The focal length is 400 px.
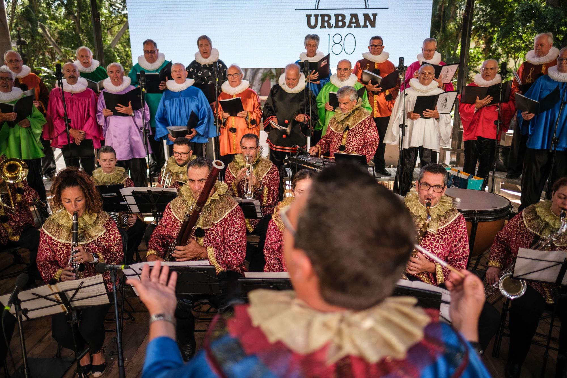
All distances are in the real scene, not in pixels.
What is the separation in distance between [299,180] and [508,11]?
34.6 ft

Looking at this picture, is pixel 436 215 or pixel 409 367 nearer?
pixel 409 367

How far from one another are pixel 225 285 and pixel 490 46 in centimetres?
1154

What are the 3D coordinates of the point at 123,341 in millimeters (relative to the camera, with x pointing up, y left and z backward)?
(-1419, 1488, -3668)

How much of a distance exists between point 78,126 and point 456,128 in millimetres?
8001

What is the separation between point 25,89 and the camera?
23.0 feet

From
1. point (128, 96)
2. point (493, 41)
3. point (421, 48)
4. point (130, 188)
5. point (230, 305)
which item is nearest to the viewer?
point (230, 305)

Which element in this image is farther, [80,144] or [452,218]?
[80,144]

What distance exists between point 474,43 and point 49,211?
12.7m

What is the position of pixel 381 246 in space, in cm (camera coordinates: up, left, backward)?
(-14, -23, -93)

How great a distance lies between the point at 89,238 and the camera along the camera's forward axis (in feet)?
11.3

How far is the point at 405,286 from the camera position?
239cm

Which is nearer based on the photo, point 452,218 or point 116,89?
point 452,218

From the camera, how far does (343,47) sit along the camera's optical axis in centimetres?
918

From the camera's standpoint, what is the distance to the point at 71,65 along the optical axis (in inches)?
273

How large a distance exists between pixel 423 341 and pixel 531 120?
19.6ft

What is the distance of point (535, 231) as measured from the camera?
3.36m

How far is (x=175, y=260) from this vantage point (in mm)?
3613

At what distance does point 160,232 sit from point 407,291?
7.83 feet

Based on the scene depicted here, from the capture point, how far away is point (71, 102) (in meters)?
6.90

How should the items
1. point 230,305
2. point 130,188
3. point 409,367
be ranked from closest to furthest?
point 409,367
point 230,305
point 130,188

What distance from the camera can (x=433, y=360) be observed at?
1.02 meters

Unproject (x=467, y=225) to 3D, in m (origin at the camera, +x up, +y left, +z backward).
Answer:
(-0.40, -1.99, -4.27)
